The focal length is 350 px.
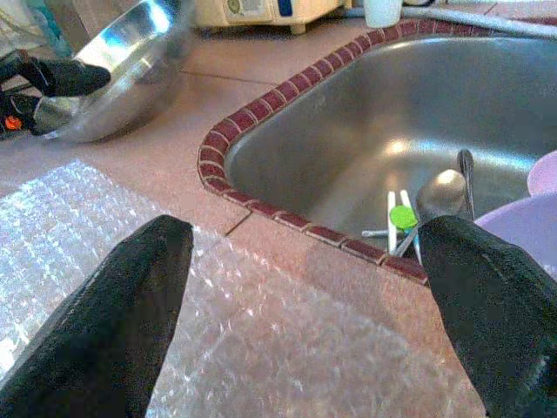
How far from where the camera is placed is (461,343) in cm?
8.1

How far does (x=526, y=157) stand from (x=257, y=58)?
0.997 feet

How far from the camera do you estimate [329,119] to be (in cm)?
36.1

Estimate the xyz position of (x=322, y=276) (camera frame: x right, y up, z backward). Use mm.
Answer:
(19, -29, -143)

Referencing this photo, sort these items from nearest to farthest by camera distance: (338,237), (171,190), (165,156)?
1. (338,237)
2. (171,190)
3. (165,156)

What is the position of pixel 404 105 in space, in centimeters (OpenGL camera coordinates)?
(14.9, 11.4, -40.5)

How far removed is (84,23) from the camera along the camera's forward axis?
1.318ft

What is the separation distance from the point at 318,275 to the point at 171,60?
21.3cm

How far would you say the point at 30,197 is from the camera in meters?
0.24

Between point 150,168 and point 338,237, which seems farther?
point 150,168

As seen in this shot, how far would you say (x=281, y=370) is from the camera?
11.5 cm

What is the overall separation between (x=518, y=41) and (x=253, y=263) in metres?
0.34

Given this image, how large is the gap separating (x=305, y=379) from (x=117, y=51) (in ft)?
1.25

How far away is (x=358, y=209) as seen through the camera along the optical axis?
1.211ft

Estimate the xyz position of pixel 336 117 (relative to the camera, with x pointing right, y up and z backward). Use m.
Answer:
(0.064, 0.091, -0.370)

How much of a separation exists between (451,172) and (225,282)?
0.27 meters

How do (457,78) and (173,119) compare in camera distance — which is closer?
(173,119)

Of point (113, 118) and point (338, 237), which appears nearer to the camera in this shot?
point (338, 237)

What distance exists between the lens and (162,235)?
80mm

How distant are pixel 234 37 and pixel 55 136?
0.29 meters

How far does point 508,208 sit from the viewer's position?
0.26m

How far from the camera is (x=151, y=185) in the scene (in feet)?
0.73

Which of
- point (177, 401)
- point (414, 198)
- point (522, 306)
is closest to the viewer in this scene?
point (522, 306)
